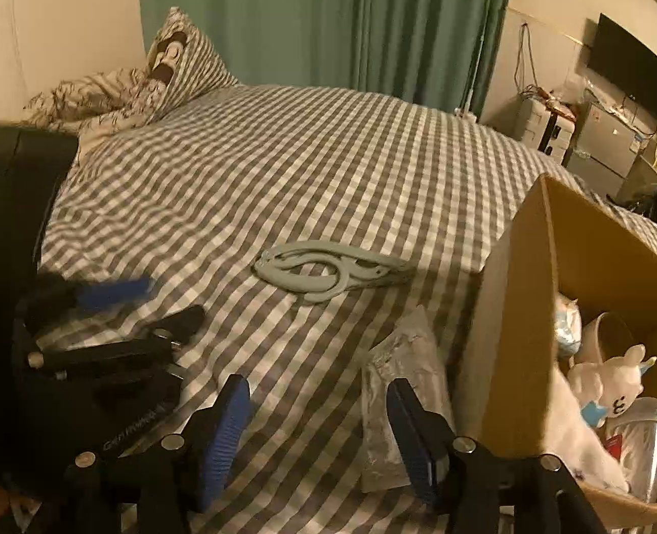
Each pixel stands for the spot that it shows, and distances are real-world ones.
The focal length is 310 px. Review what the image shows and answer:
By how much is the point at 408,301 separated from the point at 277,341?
0.351 ft

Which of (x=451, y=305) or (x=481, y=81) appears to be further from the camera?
(x=481, y=81)

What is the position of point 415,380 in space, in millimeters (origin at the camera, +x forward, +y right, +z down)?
(150, 46, 58)

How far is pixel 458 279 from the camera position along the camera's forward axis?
0.25 m

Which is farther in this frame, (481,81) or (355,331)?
(481,81)

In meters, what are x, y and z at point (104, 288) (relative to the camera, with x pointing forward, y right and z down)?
(0.156, -0.138, 0.009)

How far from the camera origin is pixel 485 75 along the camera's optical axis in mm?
1535

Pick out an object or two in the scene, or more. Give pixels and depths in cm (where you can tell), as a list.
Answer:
- clear packet (410, 354)
- cardboard box (516, 286): 14.6 cm

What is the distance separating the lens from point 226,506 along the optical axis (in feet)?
0.46

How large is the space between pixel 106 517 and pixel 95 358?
0.222 feet

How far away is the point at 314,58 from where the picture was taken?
1388 millimetres

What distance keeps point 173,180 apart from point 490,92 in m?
2.03

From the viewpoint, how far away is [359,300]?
9.67 inches

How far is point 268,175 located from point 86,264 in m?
0.21

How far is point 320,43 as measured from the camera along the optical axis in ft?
4.51

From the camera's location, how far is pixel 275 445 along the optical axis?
16.9cm

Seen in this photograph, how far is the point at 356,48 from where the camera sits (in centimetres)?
171.6

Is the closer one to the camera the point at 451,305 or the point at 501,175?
the point at 451,305
